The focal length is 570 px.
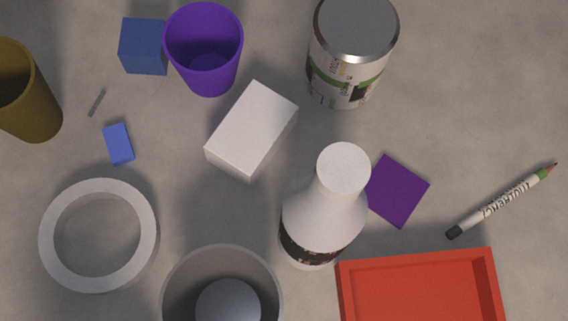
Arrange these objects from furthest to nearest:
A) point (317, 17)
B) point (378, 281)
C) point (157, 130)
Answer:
point (157, 130) > point (378, 281) > point (317, 17)

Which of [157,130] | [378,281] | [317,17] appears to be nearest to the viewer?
[317,17]

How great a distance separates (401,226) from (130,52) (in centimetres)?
30.2

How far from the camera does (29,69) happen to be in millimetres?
507

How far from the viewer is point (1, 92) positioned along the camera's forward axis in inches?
20.68

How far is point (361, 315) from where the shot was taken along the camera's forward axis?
0.51 m

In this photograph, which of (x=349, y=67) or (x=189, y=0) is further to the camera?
(x=189, y=0)

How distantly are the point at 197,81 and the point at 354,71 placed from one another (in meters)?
0.14

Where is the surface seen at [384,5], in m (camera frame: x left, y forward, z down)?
(-0.085, 0.482, -0.131)

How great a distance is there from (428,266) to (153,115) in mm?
299

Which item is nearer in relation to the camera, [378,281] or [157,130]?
[378,281]

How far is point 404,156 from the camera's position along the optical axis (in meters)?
0.56

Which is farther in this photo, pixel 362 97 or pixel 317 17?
pixel 362 97

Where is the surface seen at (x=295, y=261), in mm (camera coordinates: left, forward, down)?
(-10, 495, 88)

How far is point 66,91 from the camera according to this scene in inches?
22.30

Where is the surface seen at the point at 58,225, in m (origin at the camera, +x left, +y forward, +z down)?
(0.201, 0.509, 0.058)

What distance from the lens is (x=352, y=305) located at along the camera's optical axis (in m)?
0.48

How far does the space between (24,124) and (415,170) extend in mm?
359

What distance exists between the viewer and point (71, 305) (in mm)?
506

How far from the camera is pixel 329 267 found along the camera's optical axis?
20.65 inches

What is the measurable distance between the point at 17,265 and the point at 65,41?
0.748 ft

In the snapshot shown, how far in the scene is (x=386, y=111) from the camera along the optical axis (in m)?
0.57

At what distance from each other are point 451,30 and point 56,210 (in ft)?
1.41
